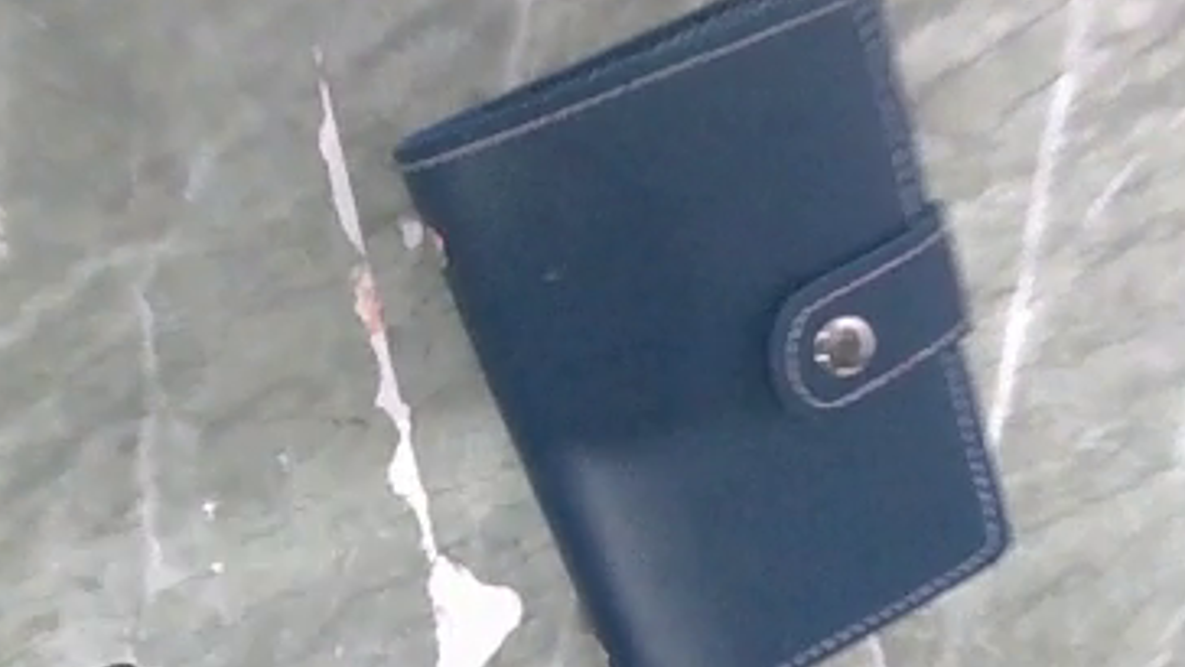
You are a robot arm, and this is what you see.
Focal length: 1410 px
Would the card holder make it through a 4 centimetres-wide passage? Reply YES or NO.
NO
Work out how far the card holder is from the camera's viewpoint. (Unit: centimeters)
about 21.1 centimetres
